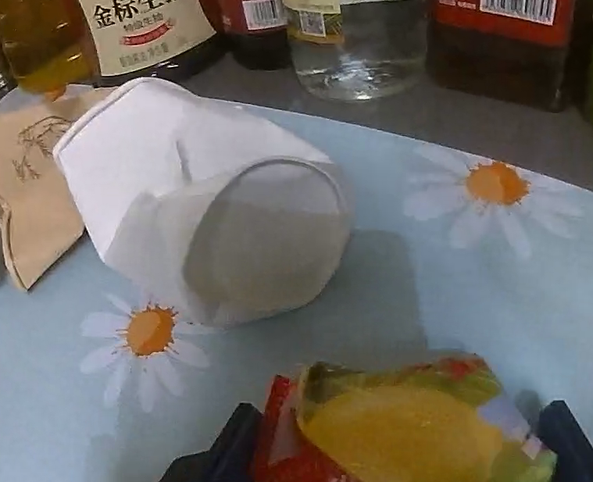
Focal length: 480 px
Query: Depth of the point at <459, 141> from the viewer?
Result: About 18 cm
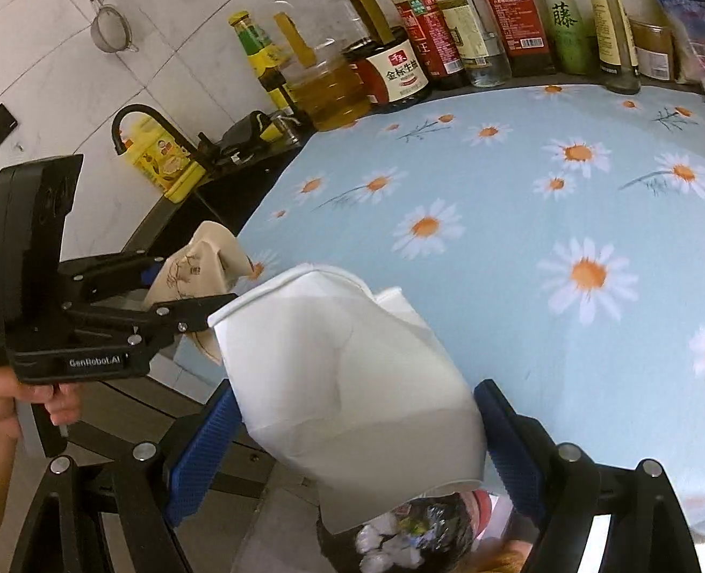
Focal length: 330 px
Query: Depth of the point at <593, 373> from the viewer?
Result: About 13 cm
